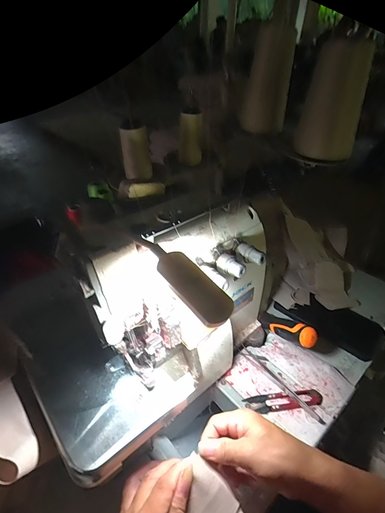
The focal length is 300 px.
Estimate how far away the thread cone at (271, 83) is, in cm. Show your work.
Edges: (277, 21), (259, 134)
True size parallel to the image plane ≈ 21.1 cm
Size in pixels = √((277 - 259)² + (134 - 21)²) = 114 px
Depth = focal length · true size / size in pixels = 300 · 21.1 / 114 = 55.5 cm
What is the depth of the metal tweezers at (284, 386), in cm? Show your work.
Edges: (240, 353), (322, 419)
True size parallel to the image plane ≈ 15.1 cm
Size in pixels = √((322 - 240)² + (419 - 353)²) = 105 px
Depth = focal length · true size / size in pixels = 300 · 15.1 / 105 = 43.1 cm
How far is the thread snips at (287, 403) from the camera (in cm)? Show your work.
Edges: (245, 406), (322, 396)
True size parallel to the image plane ≈ 10.5 cm
Size in pixels = √((322 - 245)² + (406 - 396)²) = 78 px
Depth = focal length · true size / size in pixels = 300 · 10.5 / 78 = 40.4 cm
